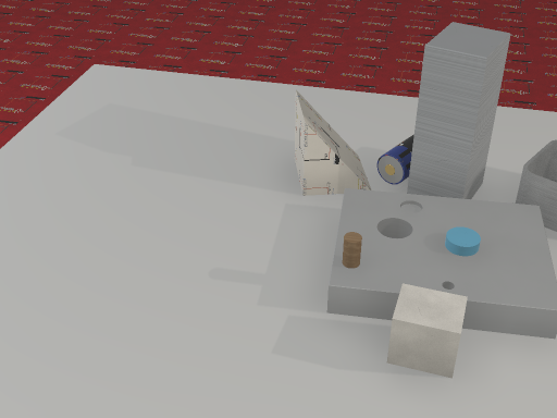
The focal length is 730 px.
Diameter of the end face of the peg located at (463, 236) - 2.8 cm
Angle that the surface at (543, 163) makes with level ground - 89°
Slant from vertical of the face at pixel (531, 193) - 0°
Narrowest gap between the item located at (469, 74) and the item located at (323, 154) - 3.4 cm
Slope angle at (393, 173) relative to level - 86°
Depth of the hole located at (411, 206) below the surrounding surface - 0.3 cm
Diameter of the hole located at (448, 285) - 1.0 cm
